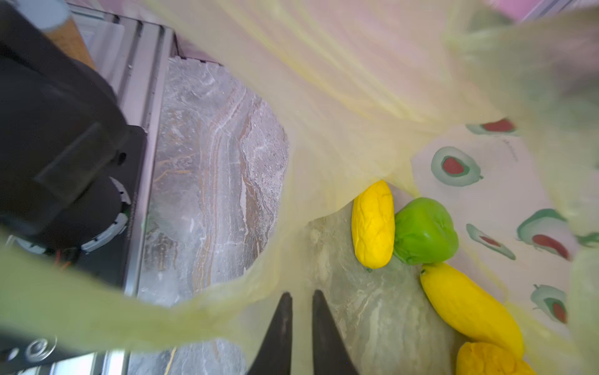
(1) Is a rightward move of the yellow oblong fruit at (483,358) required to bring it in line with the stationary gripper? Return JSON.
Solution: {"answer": false}
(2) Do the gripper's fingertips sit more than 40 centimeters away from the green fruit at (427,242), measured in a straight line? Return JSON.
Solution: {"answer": false}
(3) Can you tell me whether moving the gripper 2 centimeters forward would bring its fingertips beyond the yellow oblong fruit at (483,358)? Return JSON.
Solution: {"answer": false}
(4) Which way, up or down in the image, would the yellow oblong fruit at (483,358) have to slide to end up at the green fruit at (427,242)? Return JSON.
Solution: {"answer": "up"}
